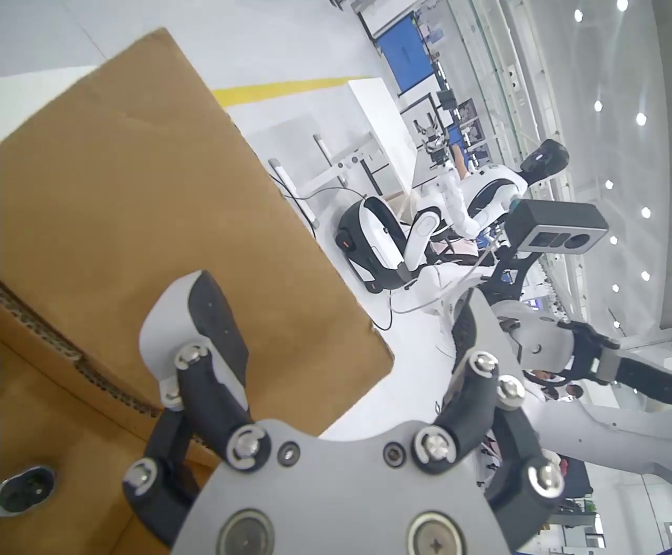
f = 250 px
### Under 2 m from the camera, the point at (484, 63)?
no

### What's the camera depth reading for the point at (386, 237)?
roughly 1.8 m

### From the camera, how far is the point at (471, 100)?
roughly 5.2 m

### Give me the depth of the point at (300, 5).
roughly 2.7 m

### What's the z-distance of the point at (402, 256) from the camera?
roughly 1.9 m

